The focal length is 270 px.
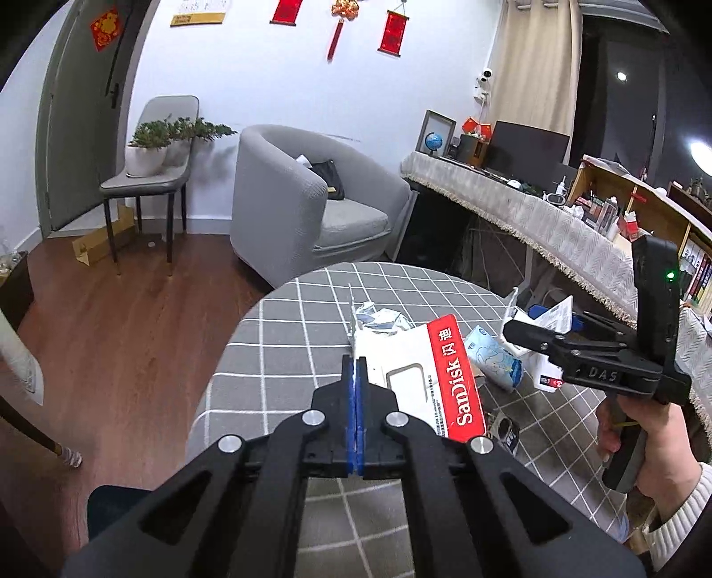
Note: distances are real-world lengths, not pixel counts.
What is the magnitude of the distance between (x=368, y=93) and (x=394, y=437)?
1681 millimetres

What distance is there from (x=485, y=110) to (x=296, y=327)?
6.608 feet

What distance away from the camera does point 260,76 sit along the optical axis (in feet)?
3.390

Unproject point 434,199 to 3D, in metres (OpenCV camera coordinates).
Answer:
(0.483, -0.563, 1.511)

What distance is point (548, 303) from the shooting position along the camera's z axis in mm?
1018

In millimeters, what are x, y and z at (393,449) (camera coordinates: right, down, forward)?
(12, 45, 70)

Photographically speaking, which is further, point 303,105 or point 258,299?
point 303,105

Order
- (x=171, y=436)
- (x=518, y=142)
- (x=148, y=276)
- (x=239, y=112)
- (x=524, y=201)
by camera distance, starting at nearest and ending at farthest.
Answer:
(x=171, y=436)
(x=524, y=201)
(x=148, y=276)
(x=239, y=112)
(x=518, y=142)

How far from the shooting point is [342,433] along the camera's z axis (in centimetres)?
7.7

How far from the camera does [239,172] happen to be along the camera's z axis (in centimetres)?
95.7

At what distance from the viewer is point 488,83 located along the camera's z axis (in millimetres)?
1292

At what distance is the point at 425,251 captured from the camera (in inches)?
67.41

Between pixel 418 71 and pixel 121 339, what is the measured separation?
2.012 m

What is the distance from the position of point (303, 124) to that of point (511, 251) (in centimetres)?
137.3

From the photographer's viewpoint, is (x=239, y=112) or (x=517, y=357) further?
(x=239, y=112)

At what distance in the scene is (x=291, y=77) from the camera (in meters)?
1.089

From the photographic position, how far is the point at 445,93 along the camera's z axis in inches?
52.79
